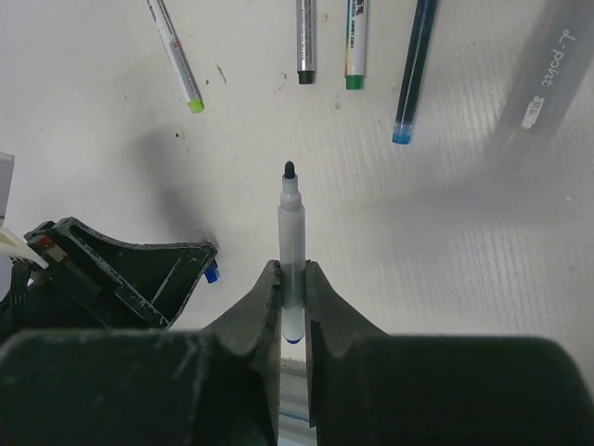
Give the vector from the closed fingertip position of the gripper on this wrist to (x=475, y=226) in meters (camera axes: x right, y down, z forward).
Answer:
(0.097, -0.017, 0.044)

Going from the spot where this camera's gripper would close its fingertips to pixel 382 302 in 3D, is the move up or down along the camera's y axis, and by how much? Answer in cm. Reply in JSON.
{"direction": "down", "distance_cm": 3.3}

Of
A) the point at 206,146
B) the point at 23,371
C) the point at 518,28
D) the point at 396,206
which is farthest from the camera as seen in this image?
the point at 206,146

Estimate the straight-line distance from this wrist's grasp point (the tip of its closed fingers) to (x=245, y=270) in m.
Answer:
0.16

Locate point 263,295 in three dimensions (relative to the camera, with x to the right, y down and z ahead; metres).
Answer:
(-0.010, 0.020, 0.103)

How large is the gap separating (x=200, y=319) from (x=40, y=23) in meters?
0.35

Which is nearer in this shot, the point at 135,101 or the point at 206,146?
the point at 206,146

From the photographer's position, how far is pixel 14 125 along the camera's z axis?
485 mm

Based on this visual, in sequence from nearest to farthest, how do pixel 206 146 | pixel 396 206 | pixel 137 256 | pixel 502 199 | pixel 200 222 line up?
pixel 502 199 → pixel 396 206 → pixel 137 256 → pixel 206 146 → pixel 200 222

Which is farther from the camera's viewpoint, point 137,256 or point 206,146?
point 206,146

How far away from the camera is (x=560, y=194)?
6.64 inches

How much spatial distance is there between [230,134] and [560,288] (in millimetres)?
229

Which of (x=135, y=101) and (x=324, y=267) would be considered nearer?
(x=324, y=267)

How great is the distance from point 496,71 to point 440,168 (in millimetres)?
52

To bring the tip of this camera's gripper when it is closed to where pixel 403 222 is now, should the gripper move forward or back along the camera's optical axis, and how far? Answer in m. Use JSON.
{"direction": "forward", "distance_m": 0.066}

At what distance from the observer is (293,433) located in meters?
0.33

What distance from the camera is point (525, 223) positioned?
180 mm

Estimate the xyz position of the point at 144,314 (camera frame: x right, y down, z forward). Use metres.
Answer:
(-0.104, 0.060, 0.243)

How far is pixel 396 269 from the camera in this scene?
227mm

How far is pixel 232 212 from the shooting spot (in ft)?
0.97

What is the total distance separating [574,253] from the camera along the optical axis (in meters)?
0.17

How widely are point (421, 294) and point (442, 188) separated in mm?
67

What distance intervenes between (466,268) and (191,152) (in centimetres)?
22.6

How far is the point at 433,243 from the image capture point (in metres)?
0.21

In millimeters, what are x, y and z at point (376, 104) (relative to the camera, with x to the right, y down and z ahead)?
(44, -69, 206)

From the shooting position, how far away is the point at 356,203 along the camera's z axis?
23.0 cm

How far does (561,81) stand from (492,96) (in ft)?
0.09
